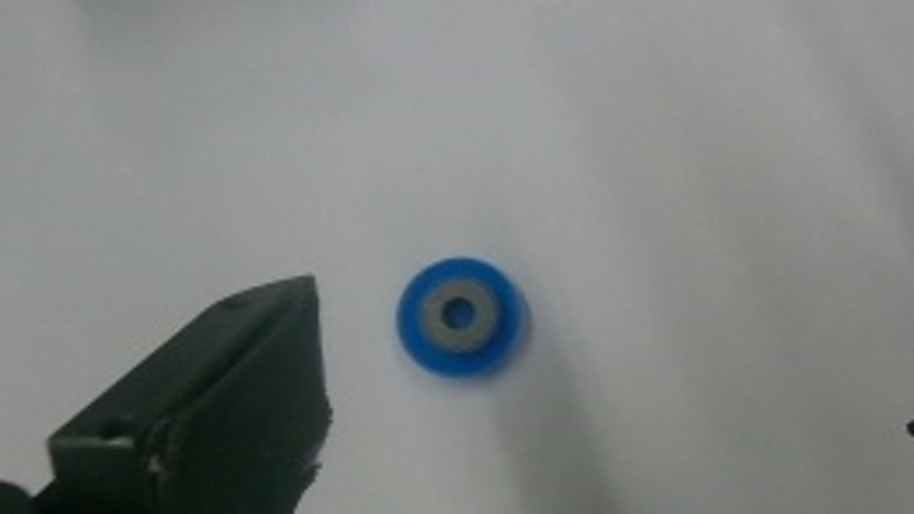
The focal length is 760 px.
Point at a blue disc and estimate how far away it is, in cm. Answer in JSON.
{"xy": [460, 316], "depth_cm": 18.0}
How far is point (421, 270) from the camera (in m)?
0.183
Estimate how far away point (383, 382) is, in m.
0.181
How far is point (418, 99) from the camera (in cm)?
20.7
